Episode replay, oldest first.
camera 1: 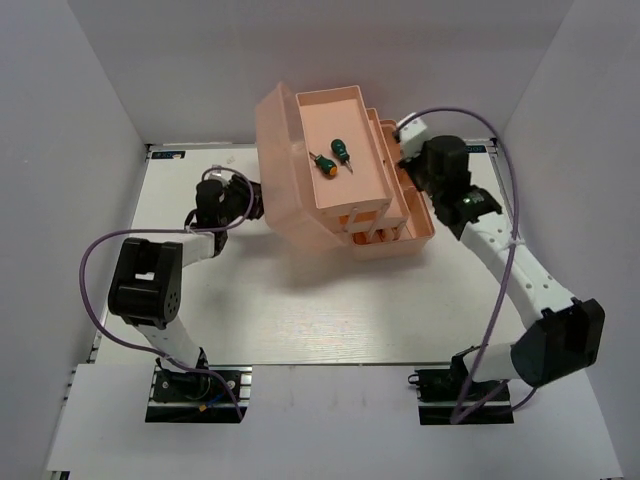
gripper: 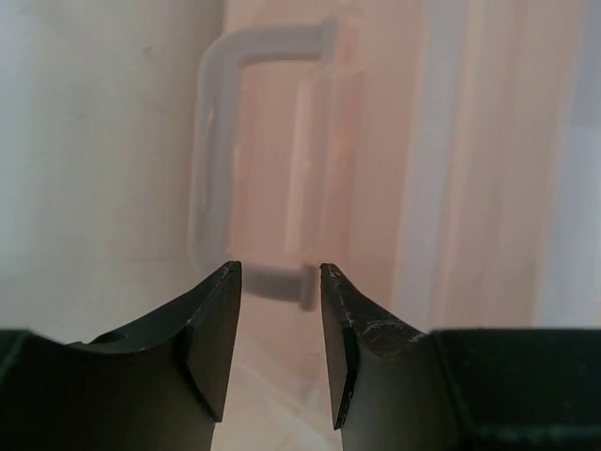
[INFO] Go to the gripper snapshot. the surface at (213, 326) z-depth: 101 millimeters
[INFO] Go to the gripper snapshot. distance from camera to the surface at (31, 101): 183 millimeters
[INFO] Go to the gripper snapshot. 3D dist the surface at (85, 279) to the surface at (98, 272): 10 millimeters
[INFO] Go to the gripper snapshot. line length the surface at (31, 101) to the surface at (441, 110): 228 millimeters
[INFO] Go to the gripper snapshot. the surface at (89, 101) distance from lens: 215 millimeters
